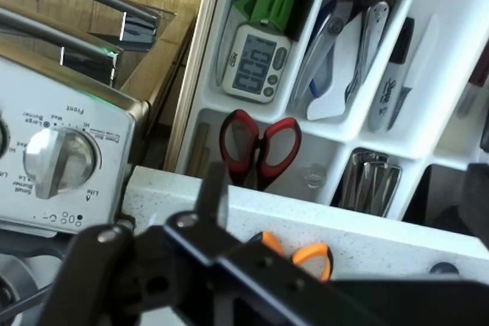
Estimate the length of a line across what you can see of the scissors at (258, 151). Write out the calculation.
Real span ≈ 9.0 cm
Edges: (219, 145), (295, 157)
Apparent span = √((295 - 219)² + (157 - 145)²) = 77 px
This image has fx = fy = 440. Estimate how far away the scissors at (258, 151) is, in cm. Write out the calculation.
Depth = focal length · real span / apparent span = 440 · 9.0 / 77 = 51.4 cm
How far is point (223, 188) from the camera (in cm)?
13.9
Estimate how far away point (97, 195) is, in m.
0.364
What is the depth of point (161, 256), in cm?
11.2
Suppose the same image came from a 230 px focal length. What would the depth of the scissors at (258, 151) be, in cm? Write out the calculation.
Depth = focal length · real span / apparent span = 230 · 9.0 / 77 = 26.9 cm
